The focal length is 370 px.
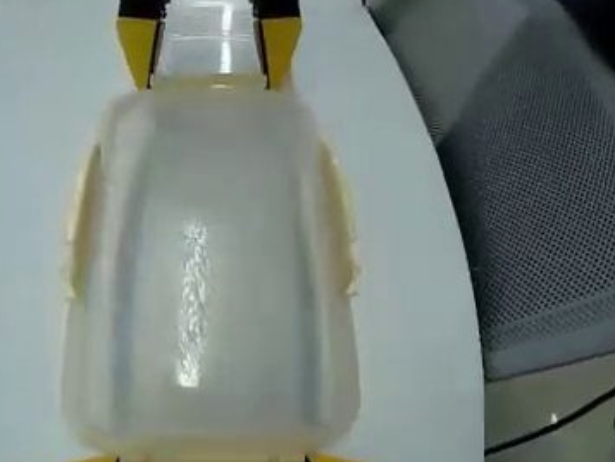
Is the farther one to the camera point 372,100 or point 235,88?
point 372,100

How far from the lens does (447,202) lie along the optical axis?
0.267 m

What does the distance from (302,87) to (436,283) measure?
0.611 ft

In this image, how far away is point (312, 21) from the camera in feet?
1.174

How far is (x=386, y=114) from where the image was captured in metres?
0.300

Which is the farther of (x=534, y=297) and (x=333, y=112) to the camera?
(x=333, y=112)

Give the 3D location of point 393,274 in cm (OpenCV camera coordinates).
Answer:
(5.5, 2.6, 22.6)

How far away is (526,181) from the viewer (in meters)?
0.248

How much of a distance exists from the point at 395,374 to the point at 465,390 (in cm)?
5.5

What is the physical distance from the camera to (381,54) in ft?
1.153

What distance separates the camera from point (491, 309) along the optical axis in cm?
24.1

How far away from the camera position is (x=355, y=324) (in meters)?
0.205

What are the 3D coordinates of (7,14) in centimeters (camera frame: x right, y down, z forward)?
(-37.7, -33.1, 31.1)

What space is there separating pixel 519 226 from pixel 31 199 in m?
0.350

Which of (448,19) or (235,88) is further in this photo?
(448,19)

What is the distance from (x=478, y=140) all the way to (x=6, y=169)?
38.8 cm

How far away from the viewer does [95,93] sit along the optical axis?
0.821 feet

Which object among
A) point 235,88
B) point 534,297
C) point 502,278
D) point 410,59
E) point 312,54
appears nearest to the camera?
point 235,88

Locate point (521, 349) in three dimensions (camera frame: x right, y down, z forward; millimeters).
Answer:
(149, 70, 208)

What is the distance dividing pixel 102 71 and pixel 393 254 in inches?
11.02

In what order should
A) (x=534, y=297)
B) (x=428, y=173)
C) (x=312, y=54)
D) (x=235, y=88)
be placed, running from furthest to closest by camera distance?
(x=312, y=54) → (x=428, y=173) → (x=534, y=297) → (x=235, y=88)

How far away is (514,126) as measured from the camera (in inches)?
10.33

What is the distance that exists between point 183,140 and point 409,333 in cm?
16.9
